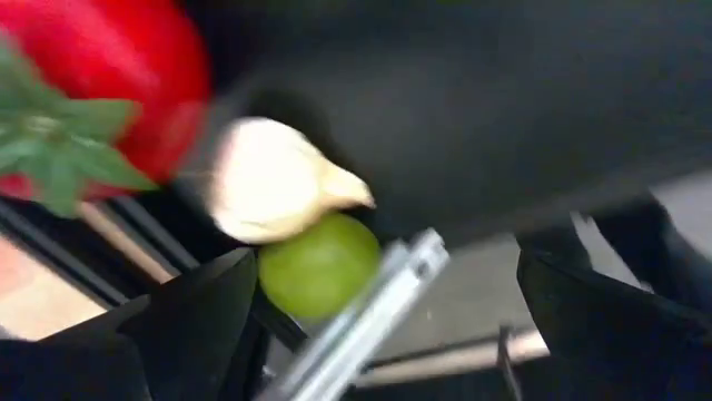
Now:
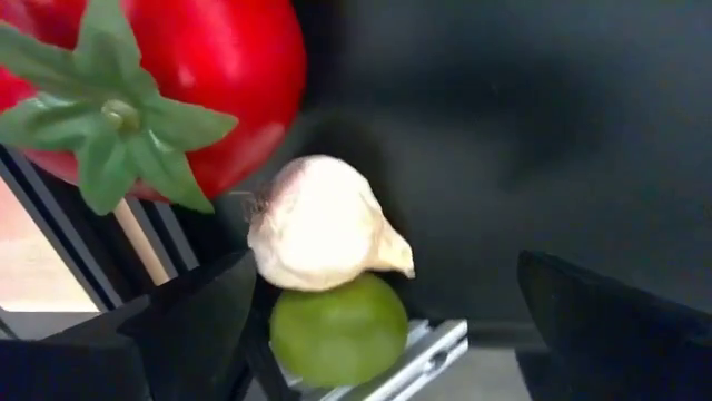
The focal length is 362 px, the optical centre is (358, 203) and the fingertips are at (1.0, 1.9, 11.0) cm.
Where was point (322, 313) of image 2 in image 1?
[299, 255]
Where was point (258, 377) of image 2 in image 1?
[276, 334]
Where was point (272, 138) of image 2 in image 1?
[188, 114]
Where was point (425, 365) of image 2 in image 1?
[411, 280]
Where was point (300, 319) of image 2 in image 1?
[281, 265]
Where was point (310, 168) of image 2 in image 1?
[240, 132]
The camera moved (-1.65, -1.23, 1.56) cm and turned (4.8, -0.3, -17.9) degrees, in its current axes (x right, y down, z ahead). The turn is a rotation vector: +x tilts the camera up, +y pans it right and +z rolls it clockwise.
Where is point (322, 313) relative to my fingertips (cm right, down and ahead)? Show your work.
In image 1: (299, 255)
Lens distortion: small
With the camera's turn undone = (299, 255) rotated by (-4.8, 0.3, 17.9) degrees = (282, 265)
Disparity in y = 265 - 313 = -48 px
Pixels from centre = 265 - 203 = 62 px
Depth = (focal length * move down - pixels from centre * move ahead) / disparity = (362 * (-1.23) - 62 * 1.56) / (-48) = (-445.26 - 96.72) / (-48) = -541.98 / (-48) = 11.3 cm
Right of the camera = (x - centre x) * depth / focal length = (322 - 358) * 11.3 / 362 = -1.1 cm
Down from the camera = (y - centre y) * depth / focal length = (313 - 203) * 11.3 / 362 = 3.4 cm
Offset = (right, down, depth) - fingertips = (-1.1, 3.4, 11.3) - (1.0, 1.9, 11.0) = (-2.1, 1.5, 0.3) cm
Would closing now pinch that exact spot? maybe
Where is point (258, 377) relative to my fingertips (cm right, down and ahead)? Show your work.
In image 1: (276, 334)
Lens distortion: small
With the camera's turn undone = (276, 334) rotated by (-4.8, 0.3, 17.9) degrees = (233, 336)
Disparity in y = 336 - 377 = -41 px
Pixels from centre = 336 - 203 = 133 px
Depth = (focal length * move down - pixels from centre * move ahead) / disparity = (362 * (-1.23) - 133 * 1.56) / (-41) = (-445.26 - 207.48) / (-41) = -652.74 / (-41) = 15.9 cm
Right of the camera = (x - centre x) * depth / focal length = (258 - 358) * 15.9 / 362 = -4.4 cm
Down from the camera = (y - centre y) * depth / focal length = (377 - 203) * 15.9 / 362 = 7.6 cm
Offset = (right, down, depth) - fingertips = (-4.4, 7.6, 15.9) - (1.0, 1.9, 11.0) = (-5.4, 5.7, 4.9) cm
Would closing now pinch that exact spot? no
